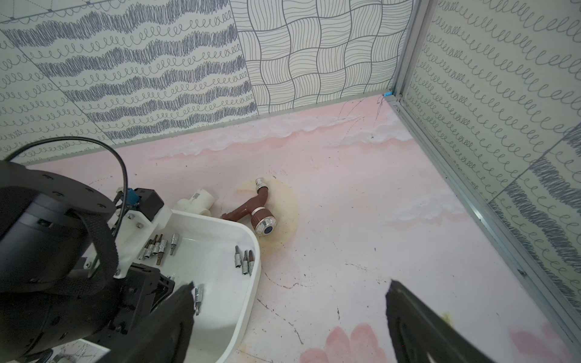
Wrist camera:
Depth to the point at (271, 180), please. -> ~16.5 inches
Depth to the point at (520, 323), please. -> ~9.8 inches
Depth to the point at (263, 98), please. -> ~21.2 inches
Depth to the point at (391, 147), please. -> ~17.1 inches
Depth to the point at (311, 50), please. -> ~18.7 inches
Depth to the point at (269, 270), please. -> ~12.6 inches
